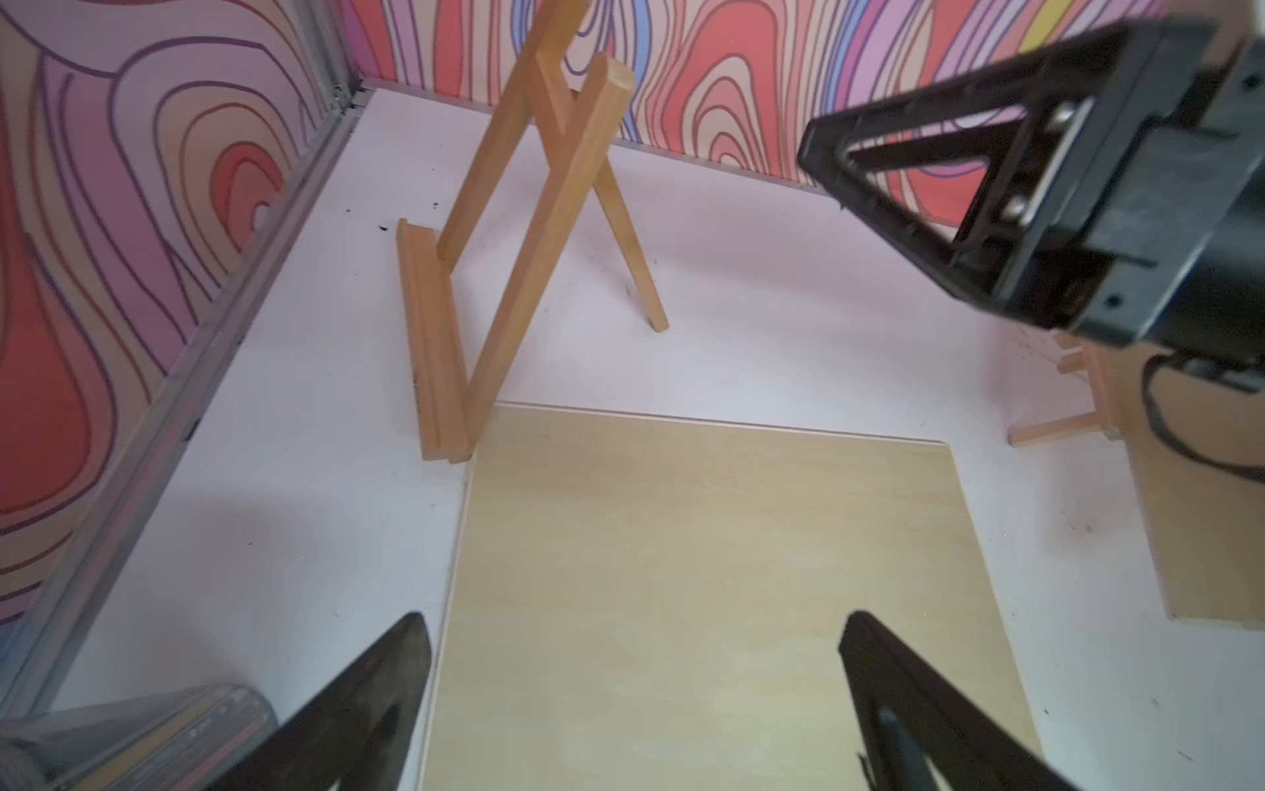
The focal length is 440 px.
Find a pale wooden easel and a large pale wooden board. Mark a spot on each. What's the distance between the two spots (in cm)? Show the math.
Pale wooden easel: at (1074, 426), depth ~ 42.9 cm
Large pale wooden board: at (669, 556), depth ~ 34.5 cm
Gap across the image ~ 40.9 cm
Depth gap = 42.9 - 34.5 = 8.4 cm
Straight-line distance = sqrt(gap across the image**2 + depth gap**2) = sqrt(40.9**2 + 8.4**2) = 41.8 cm
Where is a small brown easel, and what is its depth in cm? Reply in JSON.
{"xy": [577, 124], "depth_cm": 19.7}
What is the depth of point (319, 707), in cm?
6.8
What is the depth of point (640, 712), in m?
0.30
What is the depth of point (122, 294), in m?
0.33
